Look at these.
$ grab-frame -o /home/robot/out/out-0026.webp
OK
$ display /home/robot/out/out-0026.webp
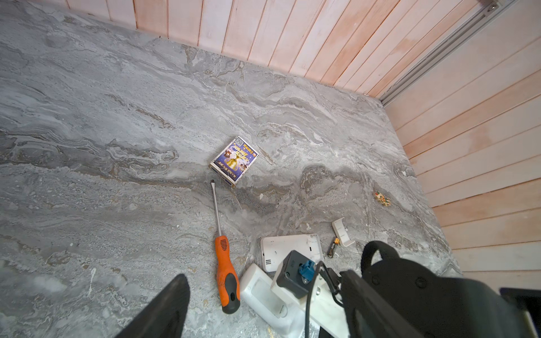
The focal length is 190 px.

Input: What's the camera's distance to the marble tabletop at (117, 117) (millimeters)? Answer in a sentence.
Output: From the viewpoint of this photo, the marble tabletop at (117, 117) is 332 millimetres away.
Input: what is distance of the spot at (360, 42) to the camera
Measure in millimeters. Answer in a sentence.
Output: The distance between the lens and the spot at (360, 42) is 597 millimetres.
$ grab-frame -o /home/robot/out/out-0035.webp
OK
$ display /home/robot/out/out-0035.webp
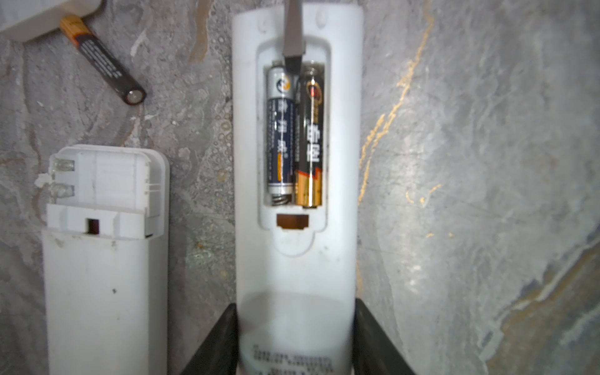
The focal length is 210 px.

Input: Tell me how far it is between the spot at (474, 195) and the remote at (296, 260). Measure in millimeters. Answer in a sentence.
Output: A straight line from the spot at (474, 195) to the remote at (296, 260) would be 78 millimetres long.
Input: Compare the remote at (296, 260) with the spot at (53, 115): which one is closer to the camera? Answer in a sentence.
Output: Of the remote at (296, 260) and the spot at (53, 115), the one in front from the camera's view is the remote at (296, 260).
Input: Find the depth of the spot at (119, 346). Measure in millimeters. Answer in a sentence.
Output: The image puts the spot at (119, 346) at a depth of 92 millimetres.
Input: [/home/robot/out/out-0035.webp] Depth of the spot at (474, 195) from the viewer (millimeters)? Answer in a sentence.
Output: The spot at (474, 195) has a depth from the camera of 87 millimetres.
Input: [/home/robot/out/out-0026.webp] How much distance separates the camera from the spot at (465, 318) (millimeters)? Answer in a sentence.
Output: The distance between the lens and the spot at (465, 318) is 103 millimetres.
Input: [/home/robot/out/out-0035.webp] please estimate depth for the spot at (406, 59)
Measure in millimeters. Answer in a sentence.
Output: From the lens, the spot at (406, 59) is about 86 millimetres away.
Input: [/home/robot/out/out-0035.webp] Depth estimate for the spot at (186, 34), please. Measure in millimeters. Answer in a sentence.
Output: The distance between the lens and the spot at (186, 34) is 96 millimetres.
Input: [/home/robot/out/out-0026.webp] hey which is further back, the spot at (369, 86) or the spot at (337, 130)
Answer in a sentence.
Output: Checking the spot at (369, 86) against the spot at (337, 130), the farther from the camera turns out to be the spot at (369, 86).
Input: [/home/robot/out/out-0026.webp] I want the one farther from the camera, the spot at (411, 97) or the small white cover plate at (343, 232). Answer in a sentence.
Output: Depth comparison of the spot at (411, 97) and the small white cover plate at (343, 232): the farther is the spot at (411, 97).
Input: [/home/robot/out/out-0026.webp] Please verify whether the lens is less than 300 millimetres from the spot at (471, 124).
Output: Nope.
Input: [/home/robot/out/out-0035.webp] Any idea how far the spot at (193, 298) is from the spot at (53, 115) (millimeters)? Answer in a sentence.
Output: Going straight from the spot at (193, 298) to the spot at (53, 115) covers 113 millimetres.
